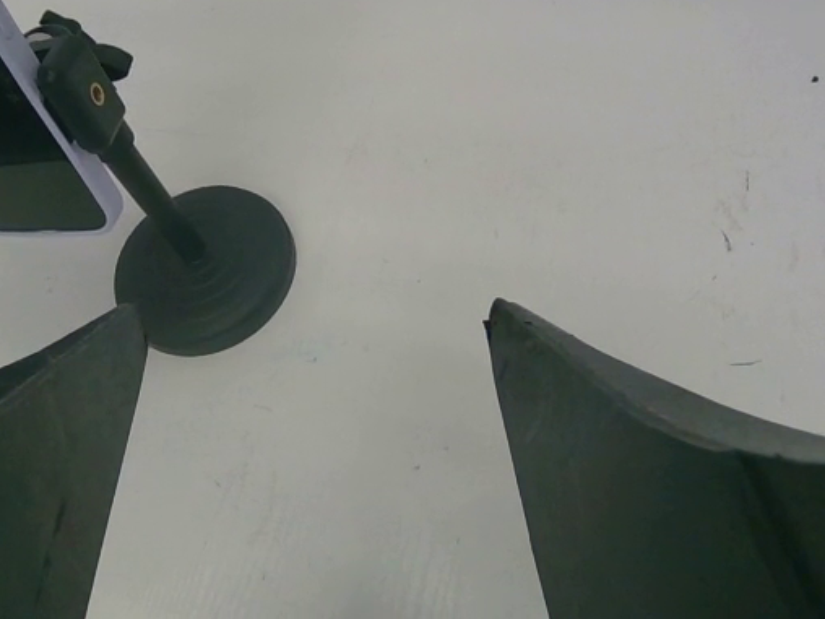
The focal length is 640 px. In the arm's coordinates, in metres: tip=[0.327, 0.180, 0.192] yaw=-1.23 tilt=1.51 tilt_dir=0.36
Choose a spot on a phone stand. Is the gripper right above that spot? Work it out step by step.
Phone stand: at (208, 267)
Spot straight below the gripper: (408, 502)
Offset right in the image: about -0.104 m
Offset up in the image: about 0.130 m
Image right, in the arm's axes = (cos(yaw), sin(yaw)) = (cos(-1.23), sin(-1.23)) = (0.334, -0.942)
Image up, in the arm's axes = (-sin(yaw), cos(yaw)) = (0.942, 0.334)
Move = offset right * image right + offset up * image up = -0.104 * (0.334, -0.942) + 0.130 * (0.942, 0.334) = (0.088, 0.141) m
Target = tip + move = (0.327, 0.180) + (0.088, 0.141) = (0.415, 0.321) m
Distance to move = sqrt(0.088^2 + 0.141^2) = 0.166 m
Lined up (within 0.02 m)? 0.166 >= 0.02, so no
